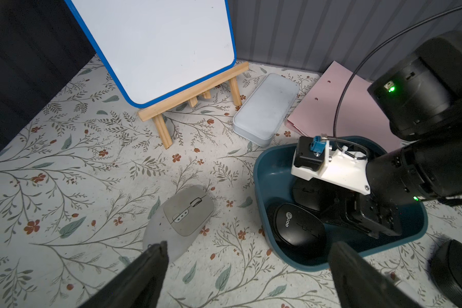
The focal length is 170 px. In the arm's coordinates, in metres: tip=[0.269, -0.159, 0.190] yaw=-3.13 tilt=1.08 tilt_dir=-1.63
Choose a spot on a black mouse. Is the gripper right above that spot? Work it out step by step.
Black mouse: pixel (314, 200)
Going straight down, the gripper lands at: (229, 269)
Error right in the image ≈ 0.138 m
Error up in the image ≈ 0.093 m
Image right, in the arm's axes = (cos(yaw), sin(yaw)) = (cos(-3.13), sin(-3.13)) = (-1.000, -0.012)
Image up, in the arm's axes = (-sin(yaw), cos(yaw)) = (0.012, -1.000)
Move = error right * image right + error up * image up = 0.138 * (-1.000, -0.012) + 0.093 * (0.012, -1.000) = (-0.137, -0.095) m
Goal = tip + move = (0.269, -0.159) + (-0.137, -0.095) = (0.132, -0.254) m
Distance to move = sqrt((-0.137)^2 + (-0.095)^2) = 0.167 m
Lined up (within 0.02 m)? 0.167 >= 0.02, so no
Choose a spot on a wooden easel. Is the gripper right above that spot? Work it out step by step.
Wooden easel: pixel (151, 112)
Going straight down, the gripper lands at: (229, 269)
Error right in the image ≈ -0.132 m
Error up in the image ≈ 0.186 m
Image right, in the arm's axes = (cos(yaw), sin(yaw)) = (cos(-3.13), sin(-3.13)) = (-1.000, -0.012)
Image up, in the arm's axes = (-sin(yaw), cos(yaw)) = (0.012, -1.000)
Move = error right * image right + error up * image up = -0.132 * (-1.000, -0.012) + 0.186 * (0.012, -1.000) = (0.134, -0.184) m
Goal = tip + move = (0.269, -0.159) + (0.134, -0.184) = (0.403, -0.343) m
Distance to move = sqrt(0.134^2 + (-0.184)^2) = 0.228 m
Lined up (within 0.02 m)? 0.228 >= 0.02, so no
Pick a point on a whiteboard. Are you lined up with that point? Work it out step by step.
Whiteboard: pixel (163, 45)
Going straight down, the gripper lands at: (229, 269)
Error right in the image ≈ -0.118 m
Error up in the image ≈ 0.256 m
Image right, in the arm's axes = (cos(yaw), sin(yaw)) = (cos(-3.13), sin(-3.13)) = (-1.000, -0.012)
Image up, in the arm's axes = (-sin(yaw), cos(yaw)) = (0.012, -1.000)
Move = error right * image right + error up * image up = -0.118 * (-1.000, -0.012) + 0.256 * (0.012, -1.000) = (0.121, -0.255) m
Goal = tip + move = (0.269, -0.159) + (0.121, -0.255) = (0.390, -0.414) m
Distance to move = sqrt(0.121^2 + (-0.255)^2) = 0.282 m
Lined up (within 0.02 m)? 0.282 >= 0.02, so no
